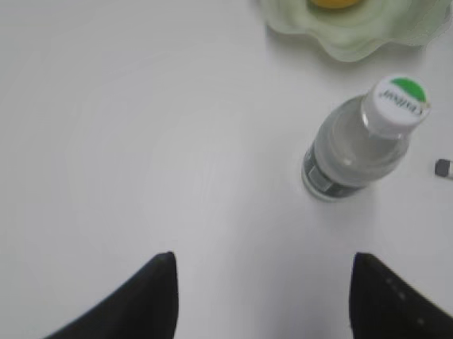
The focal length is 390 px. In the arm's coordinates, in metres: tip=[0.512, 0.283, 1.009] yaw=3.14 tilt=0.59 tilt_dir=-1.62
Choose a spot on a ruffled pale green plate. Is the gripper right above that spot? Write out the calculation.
Ruffled pale green plate: at (350, 33)
Going straight down, the gripper lands at: (250, 274)
Error right in the picture ~ 0.097 m
Error up in the picture ~ 0.231 m
Picture right, in the arm's axes = (cos(yaw), sin(yaw)) = (cos(3.14), sin(3.14)) = (-1.000, 0.002)
Picture up, in the arm's axes = (-sin(yaw), cos(yaw)) = (-0.002, -1.000)
Move = error right * picture right + error up * picture up = 0.097 * (-1.000, 0.002) + 0.231 * (-0.002, -1.000) = (-0.097, -0.231) m
New position = tip + move = (0.512, 0.283) + (-0.097, -0.231) = (0.415, 0.052) m
Distance to move = sqrt((-0.097)**2 + (-0.231)**2) = 0.251 m
Lined up (within 0.02 m)? 0.251 >= 0.02, so no
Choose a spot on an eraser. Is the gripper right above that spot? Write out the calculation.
Eraser: at (446, 168)
Going straight down, the gripper lands at: (250, 274)
Error right in the picture ~ 0.179 m
Error up in the picture ~ 0.096 m
Picture right, in the arm's axes = (cos(yaw), sin(yaw)) = (cos(3.14), sin(3.14)) = (-1.000, 0.002)
Picture up, in the arm's axes = (-sin(yaw), cos(yaw)) = (-0.002, -1.000)
Move = error right * picture right + error up * picture up = 0.179 * (-1.000, 0.002) + 0.096 * (-0.002, -1.000) = (-0.179, -0.096) m
New position = tip + move = (0.512, 0.283) + (-0.179, -0.096) = (0.333, 0.187) m
Distance to move = sqrt((-0.179)**2 + (-0.096)**2) = 0.203 m
Lined up (within 0.02 m)? 0.203 >= 0.02, so no
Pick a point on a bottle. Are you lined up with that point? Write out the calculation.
Bottle: at (361, 143)
Going straight down, the gripper lands at: (250, 274)
Error right in the picture ~ 0.065 m
Error up in the picture ~ 0.080 m
Picture right, in the arm's axes = (cos(yaw), sin(yaw)) = (cos(3.14), sin(3.14)) = (-1.000, 0.002)
Picture up, in the arm's axes = (-sin(yaw), cos(yaw)) = (-0.002, -1.000)
Move = error right * picture right + error up * picture up = 0.065 * (-1.000, 0.002) + 0.080 * (-0.002, -1.000) = (-0.065, -0.080) m
New position = tip + move = (0.512, 0.283) + (-0.065, -0.080) = (0.447, 0.203) m
Distance to move = sqrt((-0.065)**2 + (-0.080)**2) = 0.103 m
Lined up (within 0.02 m)? 0.103 >= 0.02, so no
